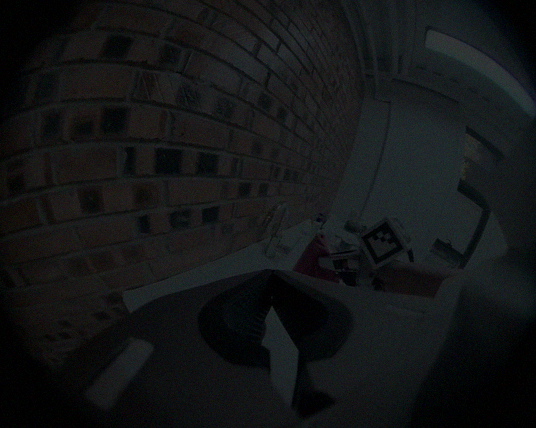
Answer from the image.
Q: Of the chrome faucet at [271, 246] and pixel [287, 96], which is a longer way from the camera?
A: the chrome faucet at [271, 246]
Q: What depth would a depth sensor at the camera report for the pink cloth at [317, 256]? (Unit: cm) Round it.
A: 28 cm
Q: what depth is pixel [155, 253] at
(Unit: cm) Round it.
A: 22 cm
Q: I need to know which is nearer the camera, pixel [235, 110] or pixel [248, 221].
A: pixel [235, 110]
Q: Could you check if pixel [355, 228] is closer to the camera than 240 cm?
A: yes
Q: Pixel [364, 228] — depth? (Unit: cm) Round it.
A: 113 cm
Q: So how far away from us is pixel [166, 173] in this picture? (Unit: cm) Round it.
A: 18 cm
